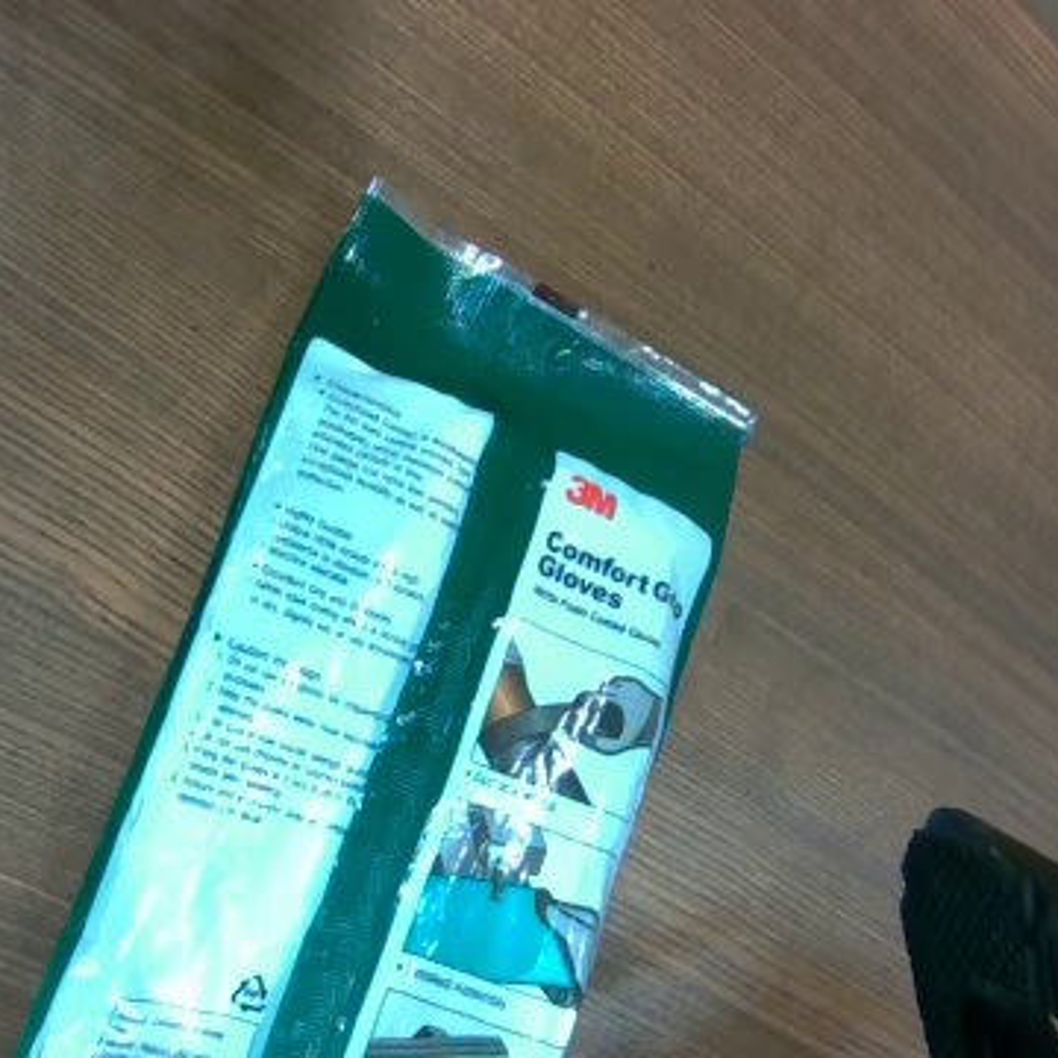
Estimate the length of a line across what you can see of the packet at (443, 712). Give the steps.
Physical size ≈ 12.4 cm
Endpoints: (192, 615), (641, 789)
Apparent size = √((641 − 192)² + (789 − 615)²) = 482 px
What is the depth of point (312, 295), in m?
0.248
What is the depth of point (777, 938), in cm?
28.2
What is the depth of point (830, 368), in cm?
31.4
